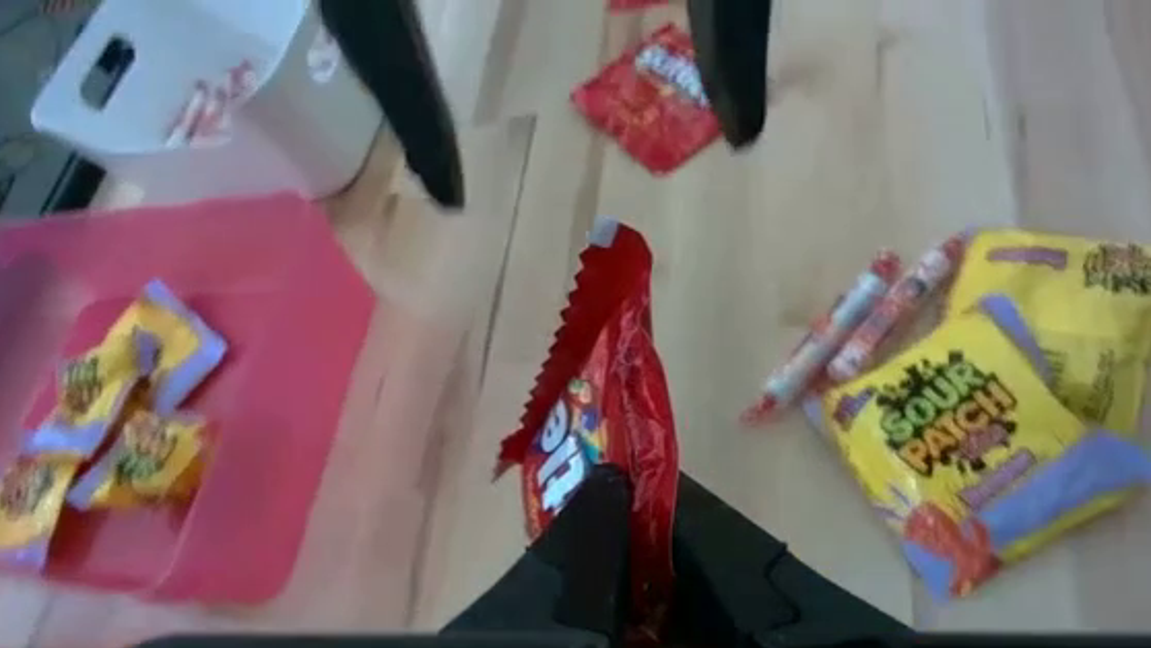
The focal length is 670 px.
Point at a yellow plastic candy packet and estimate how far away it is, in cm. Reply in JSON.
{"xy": [984, 467], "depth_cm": 21.1}
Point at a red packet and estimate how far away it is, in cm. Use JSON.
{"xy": [644, 102], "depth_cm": 34.5}
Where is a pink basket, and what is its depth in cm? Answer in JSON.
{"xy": [44, 279], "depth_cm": 41.4}
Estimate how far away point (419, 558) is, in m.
0.282
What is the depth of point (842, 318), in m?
0.255
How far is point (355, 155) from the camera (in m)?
0.397
